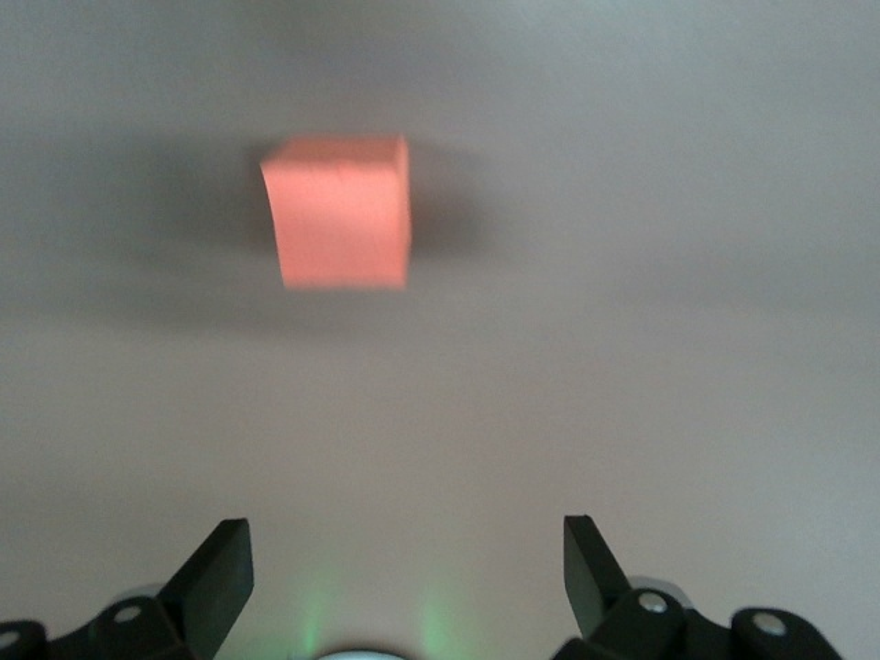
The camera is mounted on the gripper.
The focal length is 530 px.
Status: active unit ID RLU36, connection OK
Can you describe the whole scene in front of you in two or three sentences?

I'm looking at a smooth, plain grey surface with a slightly blurry pinkish-orange block in the upper left part of the view, casting soft shadows to both sides. My black gripper fingers reach in from the bottom left and bottom right corners. Between them, at the bottom edge, there is a faint green glow and part of a pale rounded object.

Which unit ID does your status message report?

RLU36

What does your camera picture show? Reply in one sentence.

A single coral-coloured block sits on a plain grey surface, with the two black fingers of my gripper open at the bottom of the view.

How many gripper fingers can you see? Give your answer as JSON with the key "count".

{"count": 2}

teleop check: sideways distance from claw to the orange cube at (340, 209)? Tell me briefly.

Estimate: 4 cm left.

